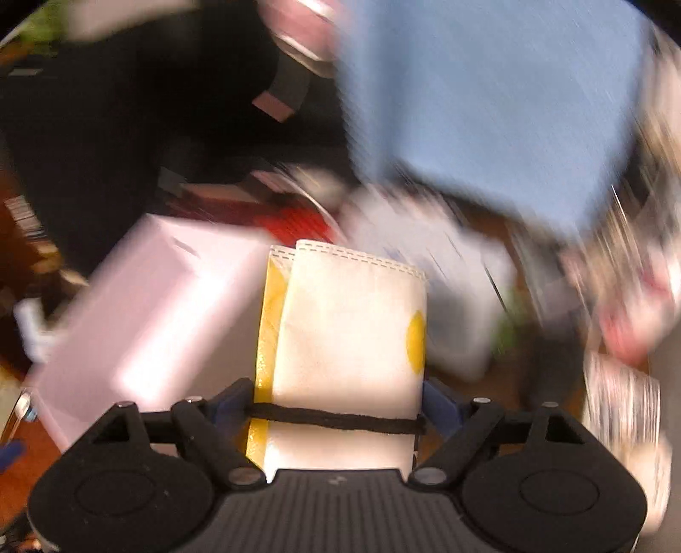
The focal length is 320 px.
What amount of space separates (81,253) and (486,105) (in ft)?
1.813

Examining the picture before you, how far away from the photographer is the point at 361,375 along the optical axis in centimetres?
11.0

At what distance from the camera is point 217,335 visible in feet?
0.823

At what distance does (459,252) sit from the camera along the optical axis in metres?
0.361

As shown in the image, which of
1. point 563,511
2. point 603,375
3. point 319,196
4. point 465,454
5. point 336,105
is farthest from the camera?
point 319,196

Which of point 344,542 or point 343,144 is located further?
point 343,144

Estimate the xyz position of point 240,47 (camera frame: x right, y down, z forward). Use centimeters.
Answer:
(-13.4, -35.3, 30.2)

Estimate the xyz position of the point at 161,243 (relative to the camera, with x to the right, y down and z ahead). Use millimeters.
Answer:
(-249, -91, 388)

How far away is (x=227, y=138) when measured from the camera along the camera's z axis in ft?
1.418

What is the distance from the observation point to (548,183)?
298 millimetres

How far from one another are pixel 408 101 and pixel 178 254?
36.0 centimetres

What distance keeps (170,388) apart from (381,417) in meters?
0.174

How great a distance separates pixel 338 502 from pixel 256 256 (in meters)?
0.260

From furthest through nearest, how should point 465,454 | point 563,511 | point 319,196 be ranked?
point 319,196
point 465,454
point 563,511

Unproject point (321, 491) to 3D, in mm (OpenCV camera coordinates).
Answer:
(-3, 34, 51)

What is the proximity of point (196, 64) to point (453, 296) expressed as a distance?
49.8 cm

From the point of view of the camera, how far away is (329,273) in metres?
0.113

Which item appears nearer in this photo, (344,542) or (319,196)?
(344,542)

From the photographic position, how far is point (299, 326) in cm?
10.8

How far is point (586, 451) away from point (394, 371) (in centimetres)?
7.6

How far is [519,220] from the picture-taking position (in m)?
0.410

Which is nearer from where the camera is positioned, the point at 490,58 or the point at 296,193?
the point at 490,58

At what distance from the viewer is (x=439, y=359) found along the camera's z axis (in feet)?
0.979
